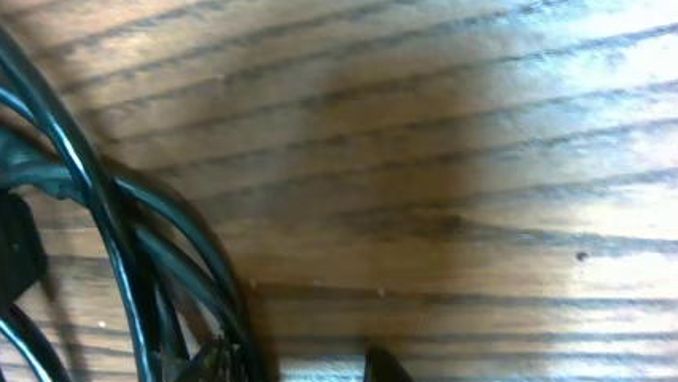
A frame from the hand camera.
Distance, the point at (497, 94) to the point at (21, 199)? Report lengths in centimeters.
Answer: 9.1
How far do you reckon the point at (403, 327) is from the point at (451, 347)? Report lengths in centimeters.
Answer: 0.9
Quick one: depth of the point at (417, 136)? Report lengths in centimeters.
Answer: 8.9
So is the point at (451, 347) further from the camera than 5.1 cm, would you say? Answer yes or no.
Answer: Yes
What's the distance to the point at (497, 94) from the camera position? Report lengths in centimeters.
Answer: 8.6
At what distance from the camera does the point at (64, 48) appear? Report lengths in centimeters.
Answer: 9.3
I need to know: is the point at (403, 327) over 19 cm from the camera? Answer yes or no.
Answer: No
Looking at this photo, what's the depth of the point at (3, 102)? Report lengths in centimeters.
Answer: 9.3
